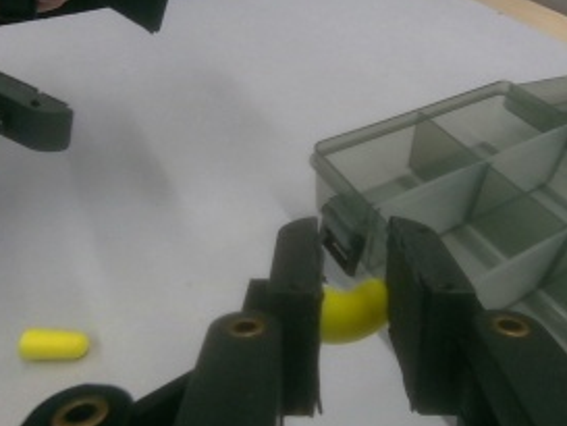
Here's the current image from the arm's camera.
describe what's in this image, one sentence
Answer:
A black gripper pinches a yellow foam plug next to a clear grey compartment box on a pale surface, with another yellow plug lying at left and part of another dark gripper at the upper left.
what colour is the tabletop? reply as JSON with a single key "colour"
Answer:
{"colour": "white"}
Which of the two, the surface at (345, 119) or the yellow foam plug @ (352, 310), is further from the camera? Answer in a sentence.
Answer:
The farther one is the surface at (345, 119).
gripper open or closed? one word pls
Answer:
Closed
